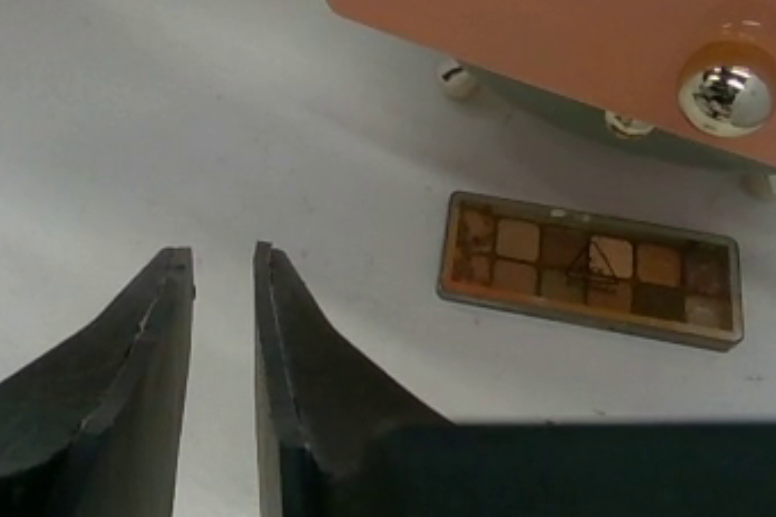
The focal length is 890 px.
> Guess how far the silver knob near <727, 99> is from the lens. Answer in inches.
8.2 inches.
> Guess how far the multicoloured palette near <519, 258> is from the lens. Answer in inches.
15.8 inches.
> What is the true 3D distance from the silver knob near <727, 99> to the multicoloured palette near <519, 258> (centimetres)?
20.1 centimetres.
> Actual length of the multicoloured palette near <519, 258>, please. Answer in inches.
5.0 inches.
